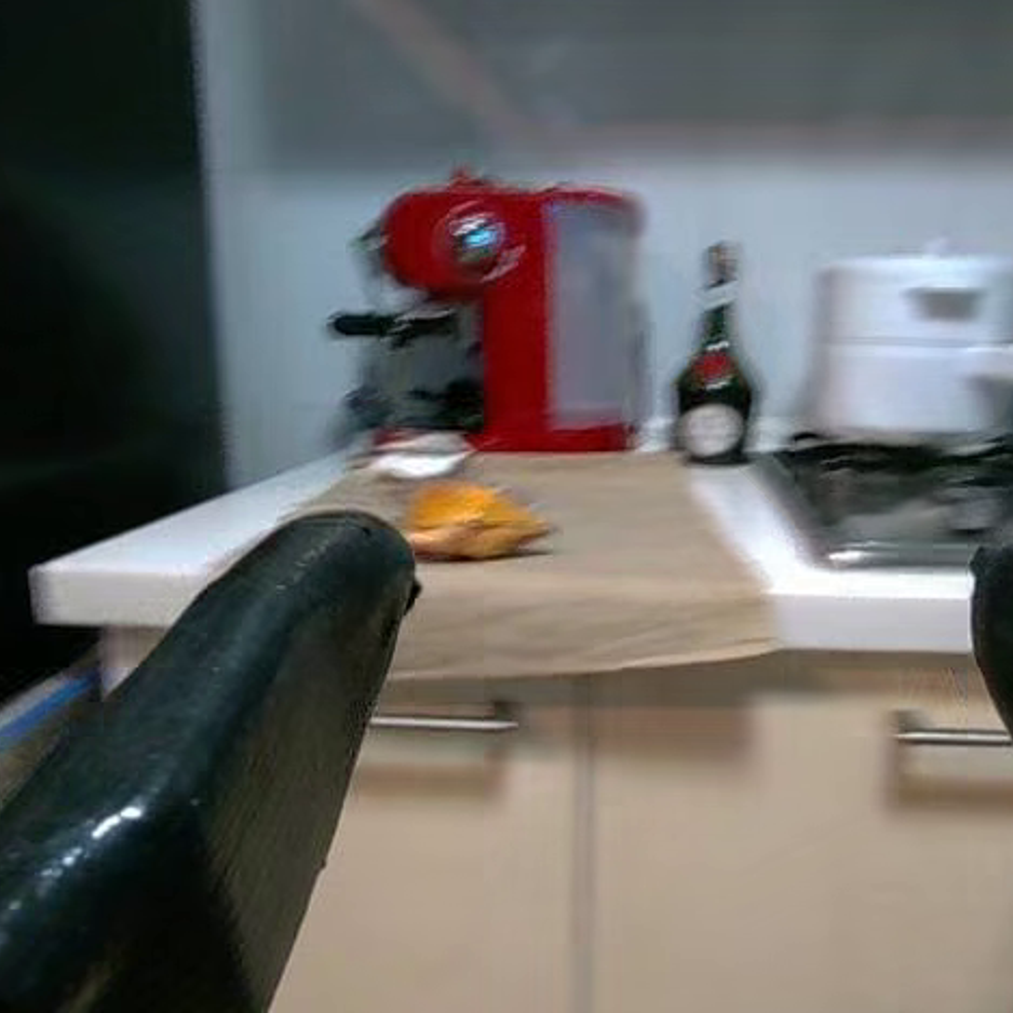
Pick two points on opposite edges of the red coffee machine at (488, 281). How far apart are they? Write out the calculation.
True span ≈ 24.8 cm
Edges: (488, 182), (488, 448)
Span in pixels = 448 − 182 = 266 px
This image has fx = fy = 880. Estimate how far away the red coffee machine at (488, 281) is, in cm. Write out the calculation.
Depth = focal length × true span / span in pixels = 880 × 24.8 / 266 = 82.0 cm
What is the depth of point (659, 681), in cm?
51.3
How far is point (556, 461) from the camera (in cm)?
84.4
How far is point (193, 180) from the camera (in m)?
0.913
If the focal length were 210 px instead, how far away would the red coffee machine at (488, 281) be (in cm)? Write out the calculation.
Depth = focal length × true span / span in pixels = 210 × 24.8 / 266 = 19.6 cm
